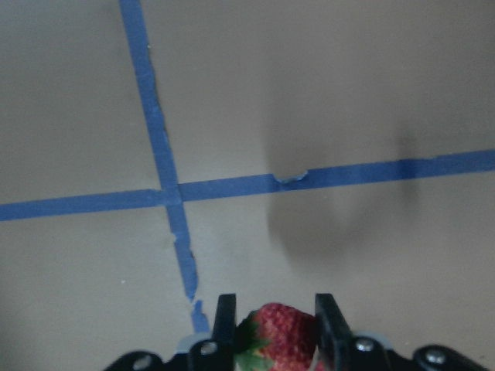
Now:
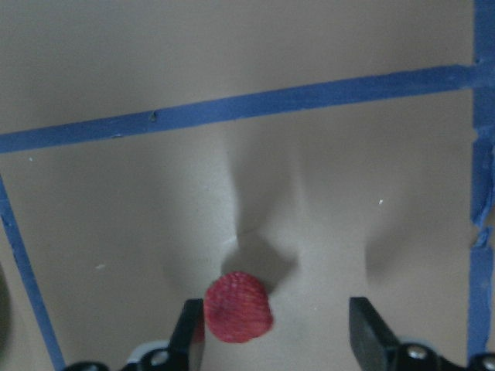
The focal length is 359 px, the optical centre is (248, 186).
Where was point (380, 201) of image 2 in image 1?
[123, 281]
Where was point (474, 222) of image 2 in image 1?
[189, 297]
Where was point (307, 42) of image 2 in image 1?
[48, 170]
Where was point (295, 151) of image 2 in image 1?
[56, 244]
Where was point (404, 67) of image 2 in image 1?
[117, 189]
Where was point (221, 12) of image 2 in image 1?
out of view
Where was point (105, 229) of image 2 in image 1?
out of view
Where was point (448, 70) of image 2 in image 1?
[146, 193]
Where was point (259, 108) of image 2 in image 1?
[26, 213]
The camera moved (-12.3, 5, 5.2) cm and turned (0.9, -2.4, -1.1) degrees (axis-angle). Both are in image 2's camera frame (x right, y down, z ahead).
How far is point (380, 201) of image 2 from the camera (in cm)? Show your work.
Match in image 1: (123, 281)
Lens distortion: small
Corrected for the turn = (123, 281) rotated by (-0.9, 2.4, 1.1) degrees = (137, 283)
Parallax in x = 137 − 380 = -243 px
Pixels from centre = 137 − 248 = -111 px
Depth = (focal length × move right − pixels from centre × move ahead) / parallax = (359 × (-12.3) − (-111) × 5.2) / (-243) = (-4415.7 − (-577.2)) / (-243) = -3838.5 / (-243) = 15.8 cm
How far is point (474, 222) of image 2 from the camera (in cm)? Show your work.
Match in image 1: (189, 297)
Lens distortion: small
Corrected for the turn = (189, 297) rotated by (-0.9, 2.4, 1.1) degrees = (202, 301)
Parallax in x = 202 − 474 = -272 px
Pixels from centre = 202 − 248 = -46 px
Depth = (focal length × move right − pixels from centre × move ahead) / parallax = (359 × (-12.3) − (-46) × 5.2) / (-272) = (-4415.7 − (-239.2)) / (-272) = -4176.5 / (-272) = 15.4 cm
